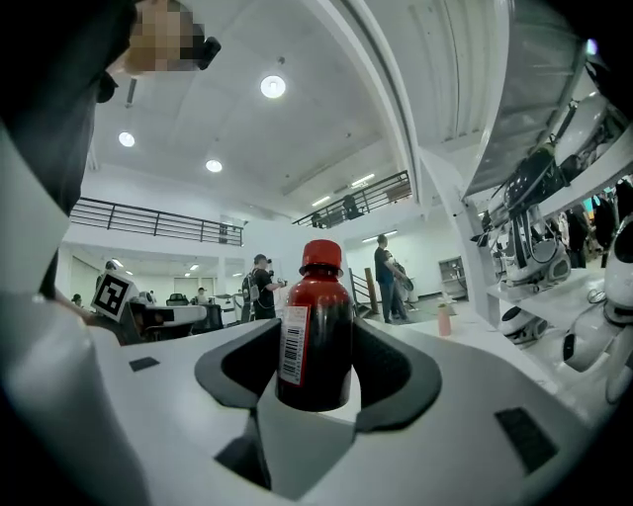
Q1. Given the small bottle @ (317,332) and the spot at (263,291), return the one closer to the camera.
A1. The small bottle @ (317,332)

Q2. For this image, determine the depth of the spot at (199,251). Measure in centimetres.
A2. 430.6 centimetres

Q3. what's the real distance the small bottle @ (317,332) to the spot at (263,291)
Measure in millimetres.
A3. 2242 millimetres

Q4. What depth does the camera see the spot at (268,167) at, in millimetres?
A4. 5488 millimetres

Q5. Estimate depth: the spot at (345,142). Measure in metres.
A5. 4.913 metres

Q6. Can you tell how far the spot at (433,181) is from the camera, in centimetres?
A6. 139.6 centimetres

